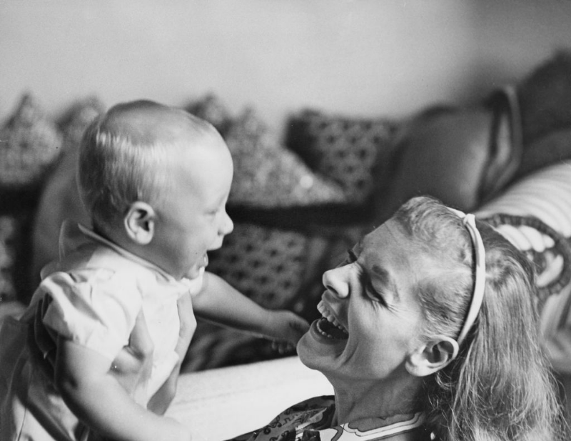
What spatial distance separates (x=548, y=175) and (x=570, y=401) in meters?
0.44

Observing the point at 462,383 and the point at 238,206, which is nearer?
the point at 462,383

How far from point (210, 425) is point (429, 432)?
0.83ft

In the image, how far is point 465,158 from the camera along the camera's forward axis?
3.72ft

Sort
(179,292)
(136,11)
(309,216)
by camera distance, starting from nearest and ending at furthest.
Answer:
(179,292) → (136,11) → (309,216)

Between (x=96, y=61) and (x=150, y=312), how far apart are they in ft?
1.34

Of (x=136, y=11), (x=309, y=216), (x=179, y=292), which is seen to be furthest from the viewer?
(x=309, y=216)

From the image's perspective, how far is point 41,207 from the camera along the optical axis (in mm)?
786

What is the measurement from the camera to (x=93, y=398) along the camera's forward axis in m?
0.47

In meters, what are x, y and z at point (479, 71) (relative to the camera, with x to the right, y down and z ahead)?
(0.37, -0.29, 1.13)

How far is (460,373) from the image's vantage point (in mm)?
556

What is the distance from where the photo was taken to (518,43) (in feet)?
3.70

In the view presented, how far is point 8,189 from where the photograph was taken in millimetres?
892

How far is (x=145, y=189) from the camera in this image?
18.5 inches

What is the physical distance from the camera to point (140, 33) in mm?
819

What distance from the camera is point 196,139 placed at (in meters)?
0.48

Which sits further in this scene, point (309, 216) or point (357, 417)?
point (309, 216)

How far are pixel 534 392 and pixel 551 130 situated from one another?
73cm

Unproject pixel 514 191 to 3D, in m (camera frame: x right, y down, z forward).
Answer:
(0.41, -0.05, 1.07)

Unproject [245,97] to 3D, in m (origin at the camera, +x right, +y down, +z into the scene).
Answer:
(-0.07, -0.23, 1.11)

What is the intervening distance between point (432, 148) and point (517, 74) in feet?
0.75

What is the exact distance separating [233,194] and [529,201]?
0.51m

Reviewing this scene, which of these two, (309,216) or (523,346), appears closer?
(523,346)
